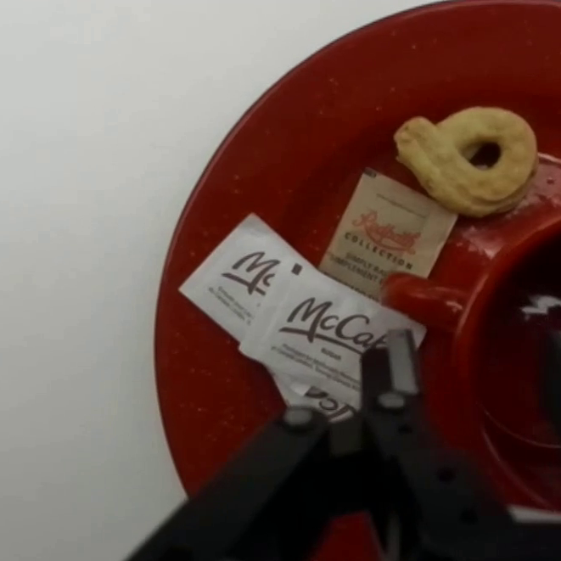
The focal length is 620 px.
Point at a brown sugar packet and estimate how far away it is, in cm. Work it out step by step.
Pixel: (389, 228)
Opposite edges: (363, 292), (412, 189)
Span in pixels = √((412 − 363)² + (292 − 189)²) = 114 px
Physical span ≈ 4.5 cm
Depth = focal length × physical span ÷ span in pixels = 620 × 4.5 ÷ 114 = 24.5 cm
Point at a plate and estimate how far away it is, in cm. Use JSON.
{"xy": [294, 141], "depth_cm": 24.6}
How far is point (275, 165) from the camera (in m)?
0.247
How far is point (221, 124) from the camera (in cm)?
26.1
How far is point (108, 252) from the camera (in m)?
0.265
